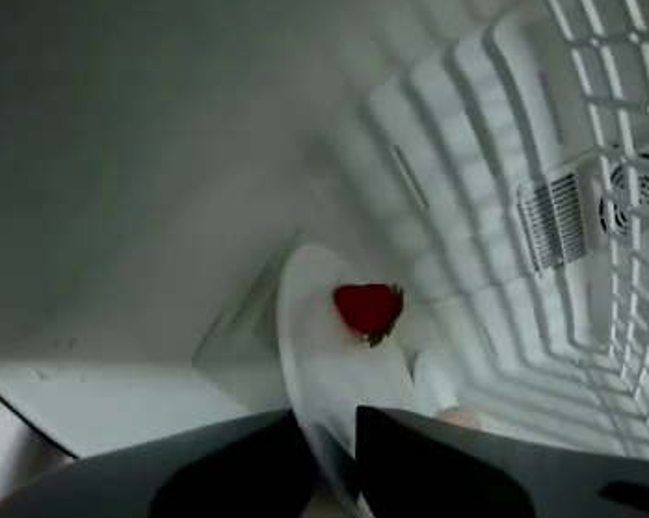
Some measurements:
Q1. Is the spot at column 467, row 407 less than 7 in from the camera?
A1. No.

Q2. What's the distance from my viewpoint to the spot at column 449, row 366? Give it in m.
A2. ~0.292 m.

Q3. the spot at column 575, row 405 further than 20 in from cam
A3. No.

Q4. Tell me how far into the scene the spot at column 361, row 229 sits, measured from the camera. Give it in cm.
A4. ~22.3 cm.

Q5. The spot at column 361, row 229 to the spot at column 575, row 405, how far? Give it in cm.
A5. ~28.7 cm.

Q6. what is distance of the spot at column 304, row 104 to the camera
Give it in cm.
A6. ~17.7 cm.

